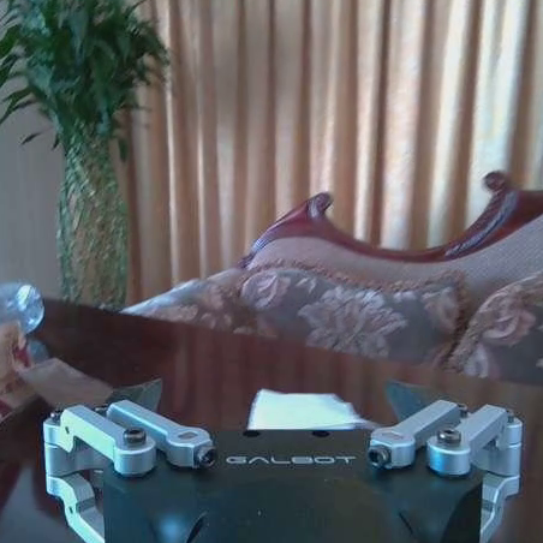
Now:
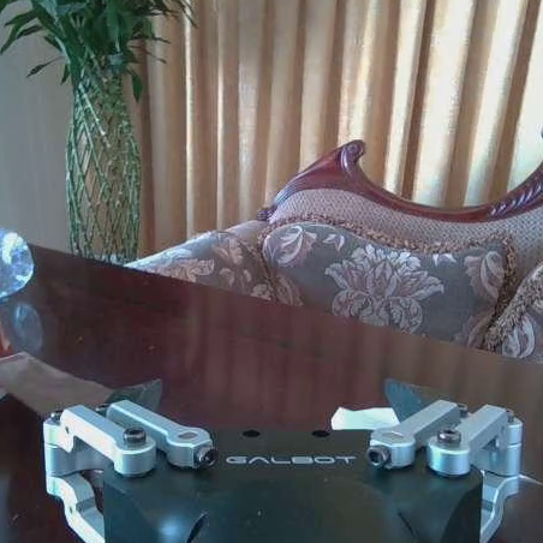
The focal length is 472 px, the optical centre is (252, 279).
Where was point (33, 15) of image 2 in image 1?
[28, 91]
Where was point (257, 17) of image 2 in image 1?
[231, 85]
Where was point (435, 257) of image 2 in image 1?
[397, 295]
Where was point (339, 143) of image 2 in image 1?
[310, 195]
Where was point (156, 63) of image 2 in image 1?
[141, 128]
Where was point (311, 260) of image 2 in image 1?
[286, 302]
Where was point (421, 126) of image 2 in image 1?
[383, 178]
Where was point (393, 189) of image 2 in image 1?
[361, 235]
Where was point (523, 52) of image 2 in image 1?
[466, 111]
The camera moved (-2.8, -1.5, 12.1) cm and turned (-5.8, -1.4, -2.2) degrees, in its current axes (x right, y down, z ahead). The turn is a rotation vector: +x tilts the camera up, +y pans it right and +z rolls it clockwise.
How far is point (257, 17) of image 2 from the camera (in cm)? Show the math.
Same point in image 1: (231, 85)
Lens distortion: small
With the camera's turn undone = (231, 85) rotated by (5.8, 1.4, 2.2) degrees = (251, 26)
Disparity in y = 26 - 17 = 9 px, too small to triangulate
Depth ≈ 211.1 cm
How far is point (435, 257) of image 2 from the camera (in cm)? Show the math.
Same point in image 1: (397, 295)
Lens distortion: small
With the camera's turn undone = (397, 295) rotated by (5.8, 1.4, 2.2) degrees = (410, 253)
Disparity in x = 410 - 435 = -25 px
Pixels from centre = 410 - 252 = 158 px
Depth = (focal length × move right - pixels from centre × move ahead) / disparity = (472 × (-2.8) - 158 × 12.1) / (-25) = (-1321.6 - 1911.8) / (-25) = -3233.4 / (-25) = 129.3 cm
